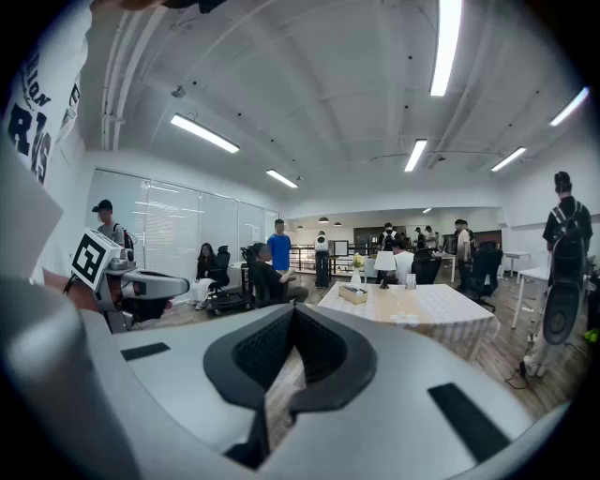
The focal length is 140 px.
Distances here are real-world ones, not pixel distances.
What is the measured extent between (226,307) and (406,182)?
555.9 centimetres

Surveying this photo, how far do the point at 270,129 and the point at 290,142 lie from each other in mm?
653

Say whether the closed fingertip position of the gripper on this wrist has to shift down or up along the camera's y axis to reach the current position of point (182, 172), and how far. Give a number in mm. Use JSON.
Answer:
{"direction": "up", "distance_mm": 1419}

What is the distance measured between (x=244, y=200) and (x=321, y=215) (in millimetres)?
2635

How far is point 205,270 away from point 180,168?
225.2cm

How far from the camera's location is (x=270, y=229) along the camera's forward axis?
4903mm

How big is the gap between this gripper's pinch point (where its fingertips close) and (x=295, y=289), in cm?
207.0

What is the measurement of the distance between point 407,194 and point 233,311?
17.465 ft

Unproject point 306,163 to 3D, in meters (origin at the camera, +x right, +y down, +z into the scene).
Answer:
(0.264, -2.293, 4.162)

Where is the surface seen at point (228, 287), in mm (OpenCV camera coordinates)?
(-1727, 1270, 3210)

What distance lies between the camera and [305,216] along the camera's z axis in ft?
16.96

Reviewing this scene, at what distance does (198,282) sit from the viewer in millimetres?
2275

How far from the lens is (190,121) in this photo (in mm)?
1425

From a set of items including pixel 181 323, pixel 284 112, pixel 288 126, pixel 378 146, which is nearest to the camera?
pixel 181 323

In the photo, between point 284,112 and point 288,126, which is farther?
point 288,126

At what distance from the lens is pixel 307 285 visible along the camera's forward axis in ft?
12.60

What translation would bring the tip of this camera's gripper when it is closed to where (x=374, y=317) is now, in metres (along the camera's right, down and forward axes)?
(0.472, 0.437, 0.620)

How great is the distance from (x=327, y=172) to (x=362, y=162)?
1.20 m

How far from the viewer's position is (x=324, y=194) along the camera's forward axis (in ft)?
15.81

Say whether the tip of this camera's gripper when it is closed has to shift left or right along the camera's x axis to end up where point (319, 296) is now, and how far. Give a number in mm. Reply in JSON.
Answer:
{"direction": "right", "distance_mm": 487}

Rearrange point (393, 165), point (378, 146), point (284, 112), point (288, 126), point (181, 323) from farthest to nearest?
point (393, 165) > point (378, 146) > point (288, 126) > point (284, 112) > point (181, 323)

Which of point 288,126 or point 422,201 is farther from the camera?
point 422,201

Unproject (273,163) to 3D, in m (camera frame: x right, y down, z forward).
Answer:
(-0.746, -2.230, 4.021)

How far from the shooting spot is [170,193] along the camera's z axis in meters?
2.21

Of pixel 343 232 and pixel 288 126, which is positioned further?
pixel 343 232

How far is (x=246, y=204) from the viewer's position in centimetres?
397.8

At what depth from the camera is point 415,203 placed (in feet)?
11.32
